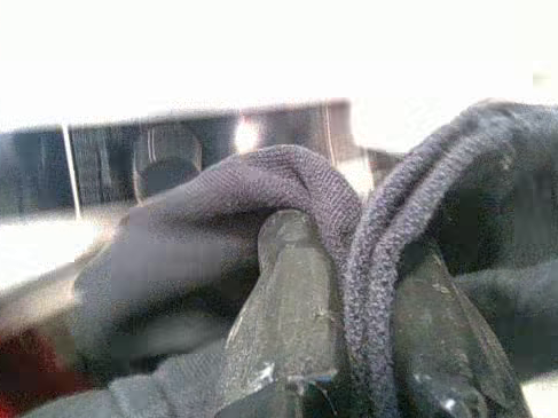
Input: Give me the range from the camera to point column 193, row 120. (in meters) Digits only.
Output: 0.317
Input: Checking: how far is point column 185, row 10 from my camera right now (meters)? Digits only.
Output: 0.228
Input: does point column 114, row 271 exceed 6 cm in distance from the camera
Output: Yes
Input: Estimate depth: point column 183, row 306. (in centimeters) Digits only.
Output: 11.9
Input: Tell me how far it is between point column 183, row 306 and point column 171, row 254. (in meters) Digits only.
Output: 0.015
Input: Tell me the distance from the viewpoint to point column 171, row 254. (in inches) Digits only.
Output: 4.5
